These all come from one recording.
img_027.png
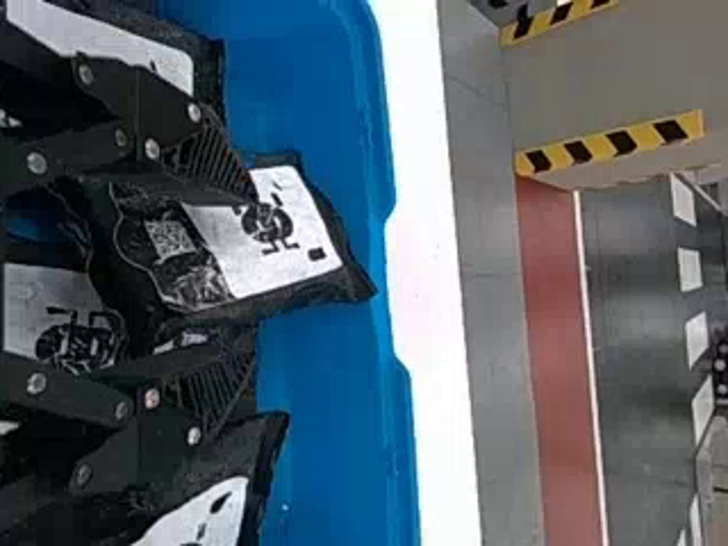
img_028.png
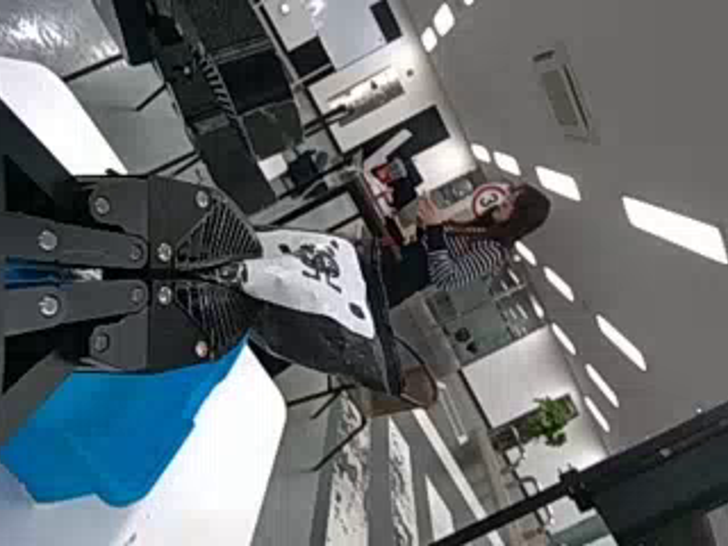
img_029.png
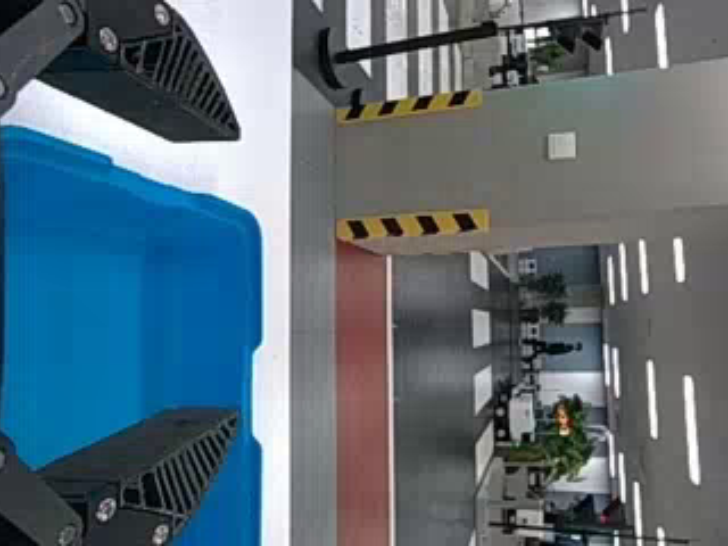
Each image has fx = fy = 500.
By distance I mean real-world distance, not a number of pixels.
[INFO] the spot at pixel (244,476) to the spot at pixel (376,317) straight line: 2.78 meters
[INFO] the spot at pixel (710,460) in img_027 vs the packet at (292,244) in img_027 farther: The spot at pixel (710,460) in img_027
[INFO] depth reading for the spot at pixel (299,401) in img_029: 2.18 meters
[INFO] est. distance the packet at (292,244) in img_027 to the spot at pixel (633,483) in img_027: 4.09 meters
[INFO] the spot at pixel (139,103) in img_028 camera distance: 2.87 meters
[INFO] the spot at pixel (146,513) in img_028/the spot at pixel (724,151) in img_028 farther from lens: The spot at pixel (724,151) in img_028
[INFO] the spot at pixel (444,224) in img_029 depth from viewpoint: 2.38 meters
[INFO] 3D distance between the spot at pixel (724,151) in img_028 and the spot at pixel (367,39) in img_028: 4.75 meters
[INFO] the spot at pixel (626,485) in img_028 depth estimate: 1.57 meters
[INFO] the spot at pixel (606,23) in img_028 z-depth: 3.09 meters
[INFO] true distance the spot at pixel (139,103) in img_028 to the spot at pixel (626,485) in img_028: 2.99 meters
